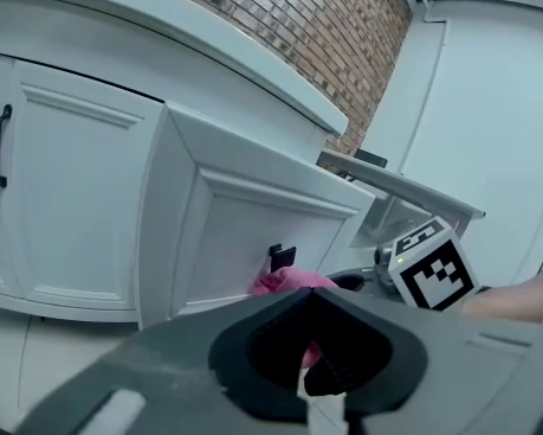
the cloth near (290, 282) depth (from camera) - 179 mm
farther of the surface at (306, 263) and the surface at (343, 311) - the surface at (306, 263)
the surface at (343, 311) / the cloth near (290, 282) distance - 104 mm
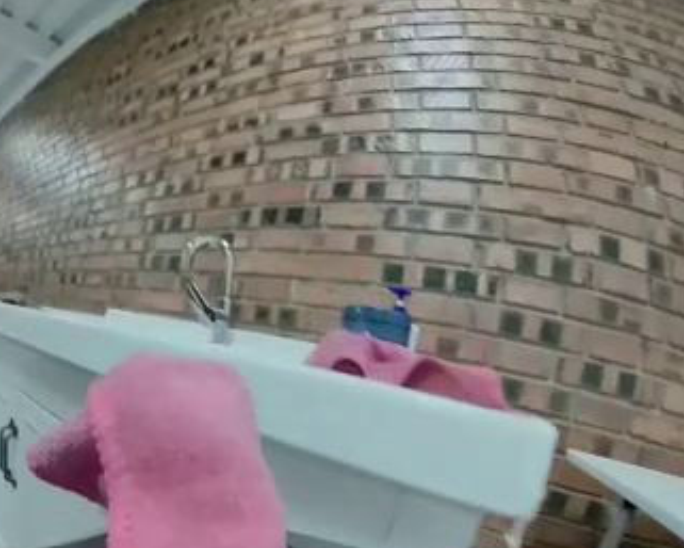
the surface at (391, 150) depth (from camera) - 796 mm
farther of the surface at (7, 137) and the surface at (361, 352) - the surface at (7, 137)
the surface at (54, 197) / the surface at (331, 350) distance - 1733 mm
